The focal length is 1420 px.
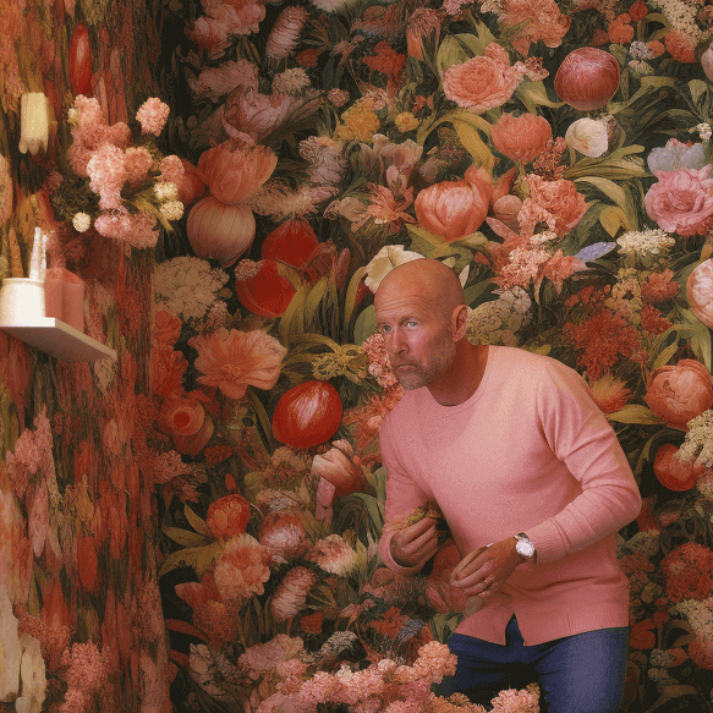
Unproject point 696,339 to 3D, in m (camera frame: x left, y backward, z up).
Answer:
(-0.84, -3.50, 0.04)

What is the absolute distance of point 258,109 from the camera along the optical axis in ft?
12.2

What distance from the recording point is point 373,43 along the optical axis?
373 cm

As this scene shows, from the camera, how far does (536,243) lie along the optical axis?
3588 mm

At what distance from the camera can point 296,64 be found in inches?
147

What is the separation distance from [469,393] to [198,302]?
0.85 metres

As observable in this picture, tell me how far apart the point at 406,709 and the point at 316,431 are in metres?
0.94

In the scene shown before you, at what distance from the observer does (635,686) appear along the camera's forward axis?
3.36m

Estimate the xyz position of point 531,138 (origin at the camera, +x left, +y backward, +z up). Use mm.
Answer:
(-446, -3640, 552)

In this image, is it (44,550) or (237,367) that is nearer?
(44,550)

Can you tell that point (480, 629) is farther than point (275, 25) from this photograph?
No

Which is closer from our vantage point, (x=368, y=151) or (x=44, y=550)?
(x=44, y=550)

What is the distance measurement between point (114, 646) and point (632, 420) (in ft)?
4.46

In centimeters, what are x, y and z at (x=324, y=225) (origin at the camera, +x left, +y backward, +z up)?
(8, -367, 33)

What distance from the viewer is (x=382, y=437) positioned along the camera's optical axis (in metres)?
3.32

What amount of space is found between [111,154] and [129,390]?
83 cm

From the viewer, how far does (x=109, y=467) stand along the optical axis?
3.26 meters

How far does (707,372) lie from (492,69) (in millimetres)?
951

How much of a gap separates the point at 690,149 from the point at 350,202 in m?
0.87

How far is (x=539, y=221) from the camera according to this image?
3596 mm

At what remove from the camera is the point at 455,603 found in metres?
3.44
